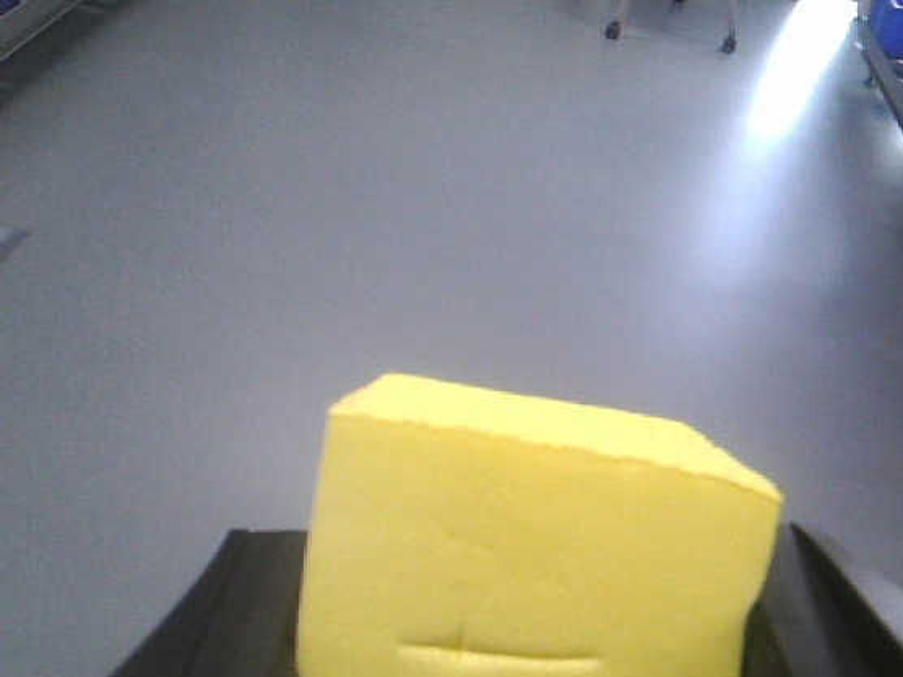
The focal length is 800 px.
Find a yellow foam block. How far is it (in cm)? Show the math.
Position in the image: (536, 572)
Endpoints: (305, 569), (741, 641)
Apparent size = sqrt((741 - 305)**2 + (641 - 569)**2) = 442 px
Real size ~ 5.4 cm
Distance = focal length * real size / apparent size = 800 * 5.4 / 442 = 9.8 cm
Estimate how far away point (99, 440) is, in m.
1.334
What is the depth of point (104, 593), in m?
1.146
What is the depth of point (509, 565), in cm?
9.8
